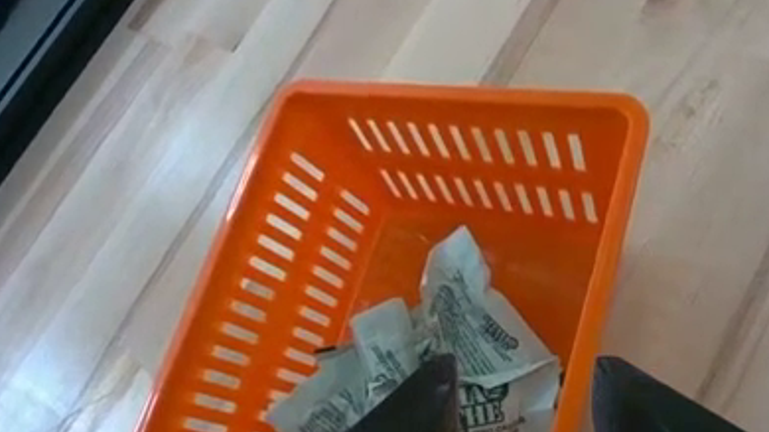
After going 4 centimetres forward, am I still short of the orange slotted basket at x=259, y=306? (yes/no)
Yes
Relative to my fingertips, how far to the side is the orange slotted basket at x=259, y=306? Measure in centimetres. Don't use digits.
Left by seven centimetres
